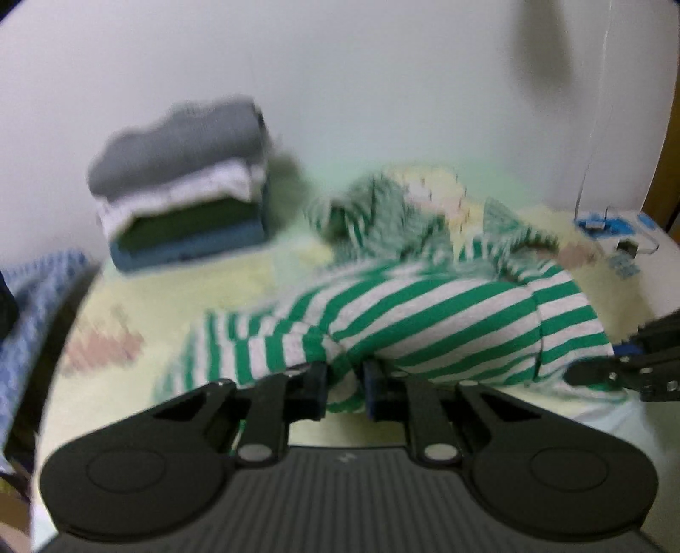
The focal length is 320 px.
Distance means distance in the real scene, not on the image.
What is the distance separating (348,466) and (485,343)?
12.9 cm

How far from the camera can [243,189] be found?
1.041 feet

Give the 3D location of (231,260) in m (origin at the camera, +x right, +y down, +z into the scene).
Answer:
(-0.150, -0.031, 0.387)

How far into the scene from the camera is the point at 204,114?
12.47 inches

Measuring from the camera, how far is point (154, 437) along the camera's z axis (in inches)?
2.28

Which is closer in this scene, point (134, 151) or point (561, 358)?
point (561, 358)

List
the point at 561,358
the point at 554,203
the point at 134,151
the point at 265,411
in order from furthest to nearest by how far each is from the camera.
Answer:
1. the point at 554,203
2. the point at 134,151
3. the point at 561,358
4. the point at 265,411

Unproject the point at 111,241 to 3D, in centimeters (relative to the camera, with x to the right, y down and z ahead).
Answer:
(-30.4, -5.5, 32.2)

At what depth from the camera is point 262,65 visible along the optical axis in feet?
1.351

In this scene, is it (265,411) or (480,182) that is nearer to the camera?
(265,411)

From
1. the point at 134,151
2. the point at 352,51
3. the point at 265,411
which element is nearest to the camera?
the point at 265,411

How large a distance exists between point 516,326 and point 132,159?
1.252ft

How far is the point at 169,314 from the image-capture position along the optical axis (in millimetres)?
319

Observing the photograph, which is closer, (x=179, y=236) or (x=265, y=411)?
(x=265, y=411)

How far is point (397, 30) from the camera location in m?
0.411

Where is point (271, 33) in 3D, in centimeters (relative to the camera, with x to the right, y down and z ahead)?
(-12.3, -39.5, 37.5)

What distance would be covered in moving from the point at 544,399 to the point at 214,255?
0.399 metres

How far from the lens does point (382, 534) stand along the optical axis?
4.0 centimetres

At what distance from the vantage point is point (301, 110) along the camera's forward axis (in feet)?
1.597

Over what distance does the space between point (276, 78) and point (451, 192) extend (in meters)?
0.354

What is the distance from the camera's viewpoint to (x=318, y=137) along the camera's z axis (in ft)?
1.739

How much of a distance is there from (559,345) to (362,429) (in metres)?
0.154

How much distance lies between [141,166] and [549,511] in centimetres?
38.6
